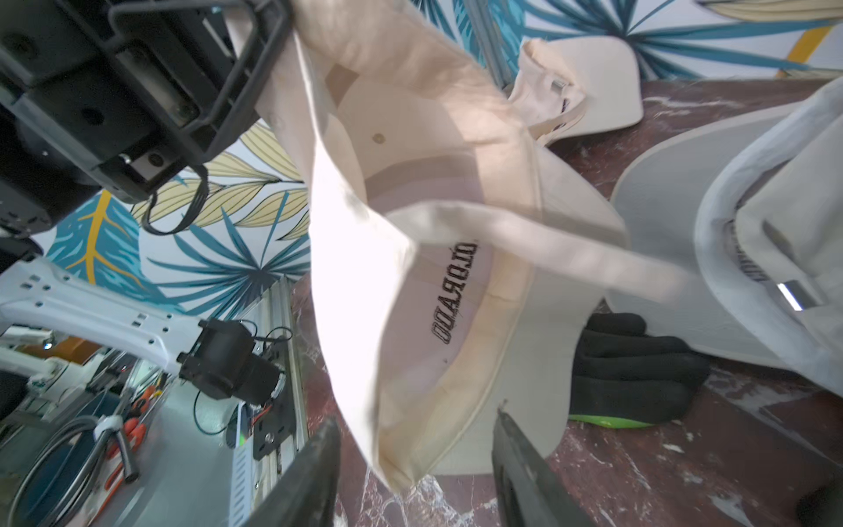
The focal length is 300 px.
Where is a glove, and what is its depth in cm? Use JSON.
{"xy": [639, 376], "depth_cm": 23.8}
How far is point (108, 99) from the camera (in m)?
0.12
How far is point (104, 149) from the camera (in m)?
0.12
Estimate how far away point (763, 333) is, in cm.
21.5
